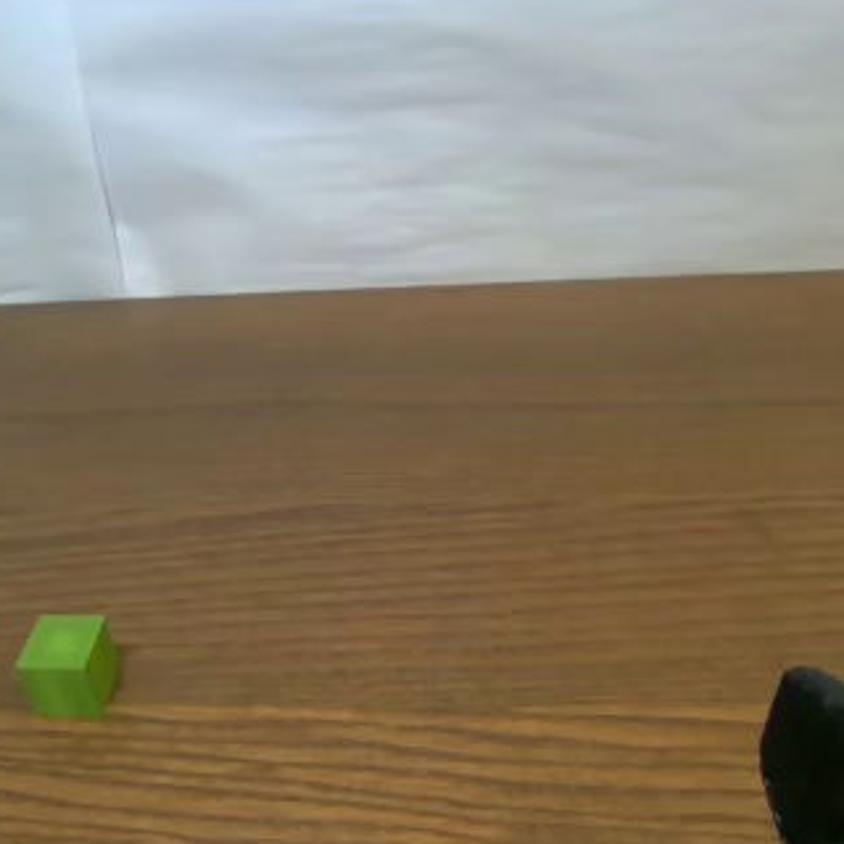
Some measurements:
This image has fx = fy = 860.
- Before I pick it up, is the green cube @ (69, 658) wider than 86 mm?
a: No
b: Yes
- a
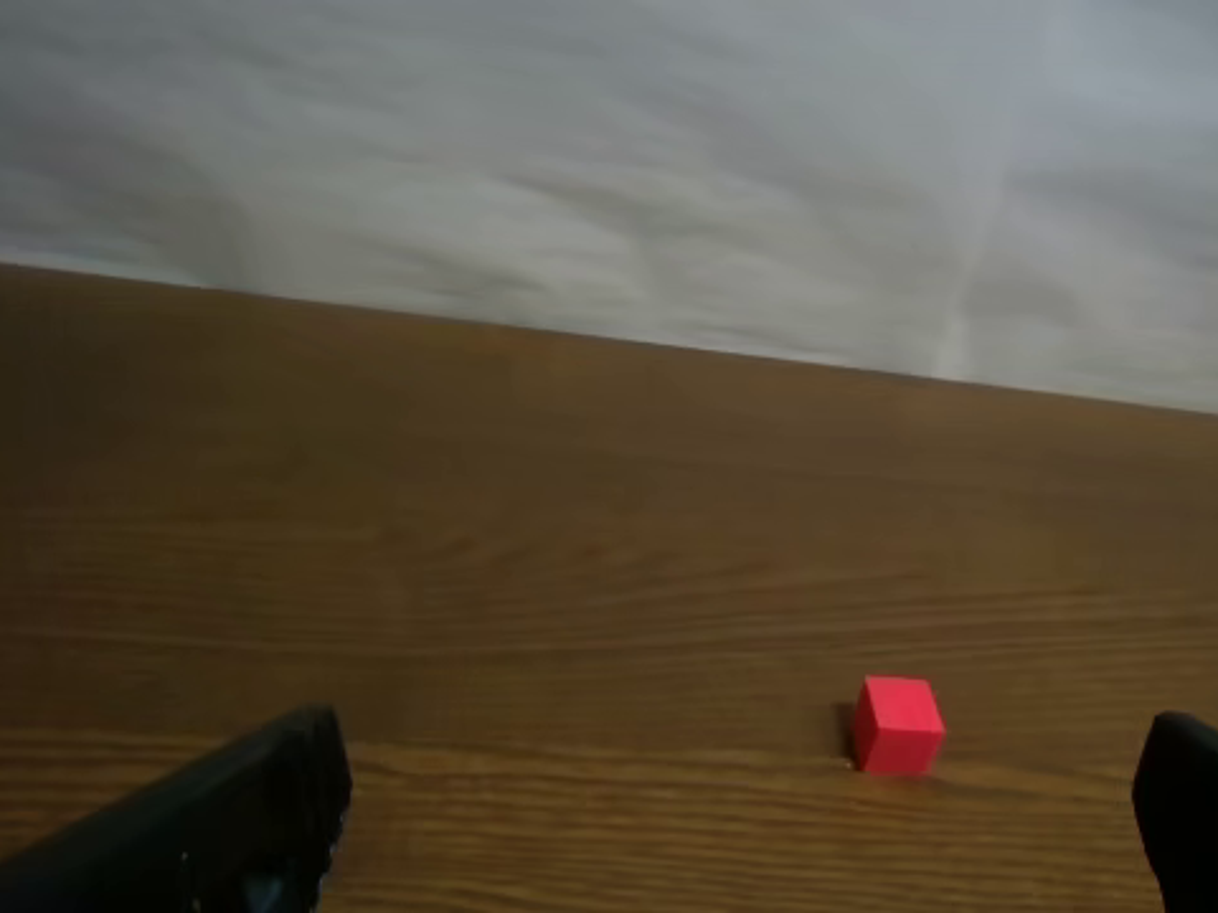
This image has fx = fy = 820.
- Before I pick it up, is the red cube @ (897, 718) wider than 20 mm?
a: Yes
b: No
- a
